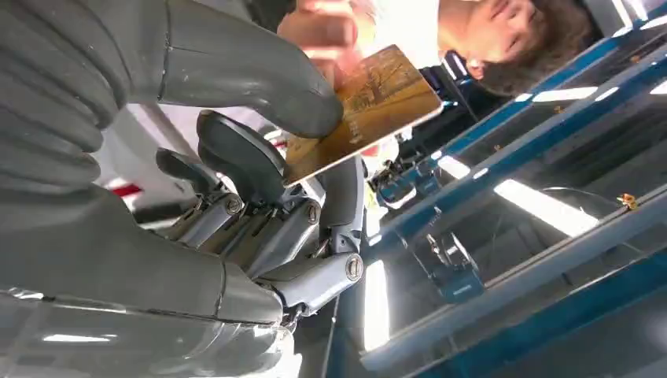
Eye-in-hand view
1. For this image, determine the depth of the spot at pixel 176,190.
About 133.6 cm.
